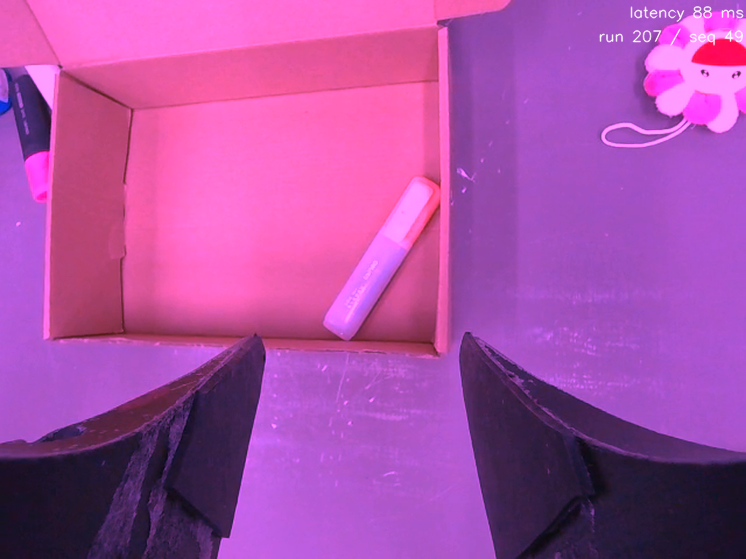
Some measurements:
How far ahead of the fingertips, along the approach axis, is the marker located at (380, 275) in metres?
0.113 meters

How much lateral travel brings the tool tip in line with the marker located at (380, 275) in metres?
0.009 meters to the right

